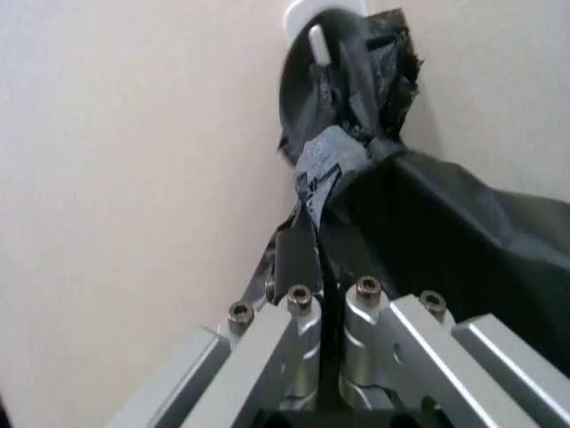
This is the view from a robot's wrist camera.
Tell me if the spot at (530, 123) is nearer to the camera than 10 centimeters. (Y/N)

N.

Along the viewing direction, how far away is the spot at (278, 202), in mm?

222 millimeters.

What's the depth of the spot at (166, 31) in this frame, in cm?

23 centimeters.

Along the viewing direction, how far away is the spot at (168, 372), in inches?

About 3 inches from the camera.

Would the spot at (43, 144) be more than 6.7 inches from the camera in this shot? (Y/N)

Y.

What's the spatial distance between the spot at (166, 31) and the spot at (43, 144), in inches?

That's roughly 8 inches.

